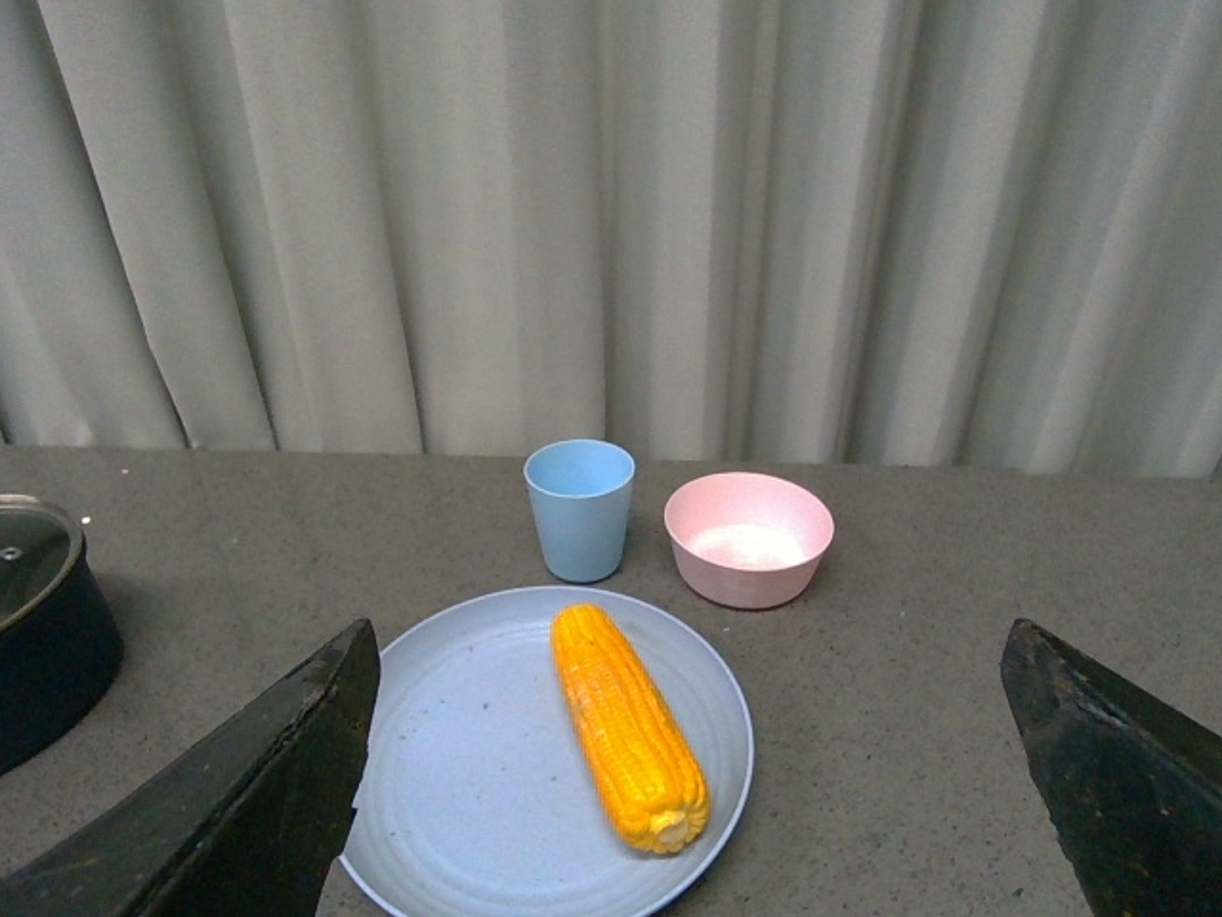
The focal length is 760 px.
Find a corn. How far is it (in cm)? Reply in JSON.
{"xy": [629, 726], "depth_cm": 38.0}
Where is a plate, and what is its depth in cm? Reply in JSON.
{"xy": [461, 767], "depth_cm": 41.1}
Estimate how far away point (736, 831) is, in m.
0.380
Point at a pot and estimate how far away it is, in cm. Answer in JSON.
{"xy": [48, 652], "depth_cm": 42.8}
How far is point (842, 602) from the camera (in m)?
0.531
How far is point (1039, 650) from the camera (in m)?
0.092
